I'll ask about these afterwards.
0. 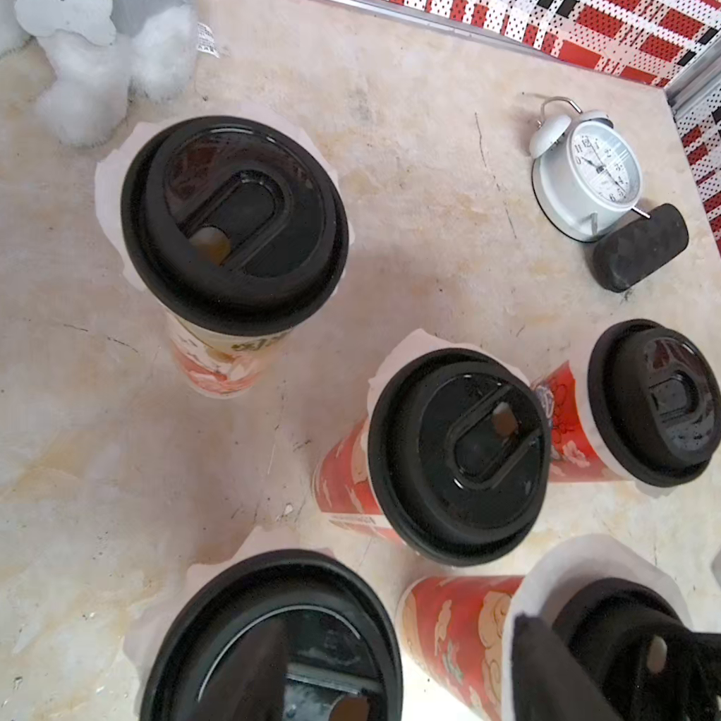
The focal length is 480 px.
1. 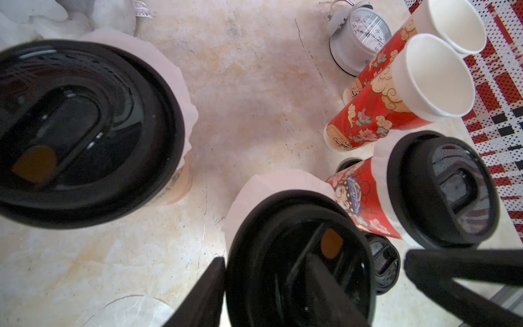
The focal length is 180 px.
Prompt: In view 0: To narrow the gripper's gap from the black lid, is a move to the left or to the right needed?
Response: Left

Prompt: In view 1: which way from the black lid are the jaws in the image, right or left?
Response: Right

